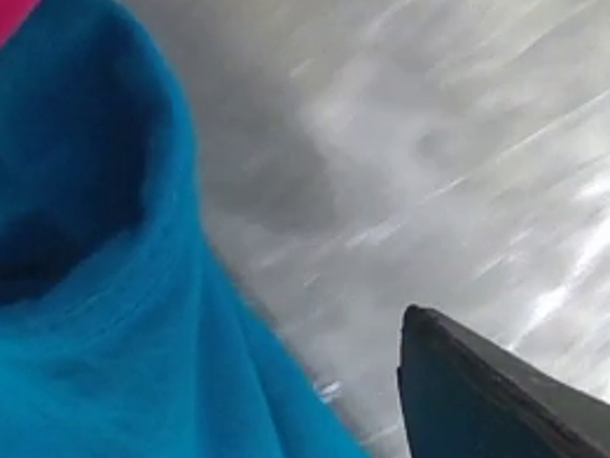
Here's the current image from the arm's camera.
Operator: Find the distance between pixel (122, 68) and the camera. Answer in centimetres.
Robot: 13.4
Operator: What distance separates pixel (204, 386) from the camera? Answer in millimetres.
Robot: 164
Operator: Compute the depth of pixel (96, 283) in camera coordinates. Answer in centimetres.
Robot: 14.1
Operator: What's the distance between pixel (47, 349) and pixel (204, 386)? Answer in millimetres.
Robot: 32
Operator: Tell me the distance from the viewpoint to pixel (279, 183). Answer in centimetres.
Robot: 15.7
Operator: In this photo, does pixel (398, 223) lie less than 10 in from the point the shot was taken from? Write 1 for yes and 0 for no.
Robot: 1
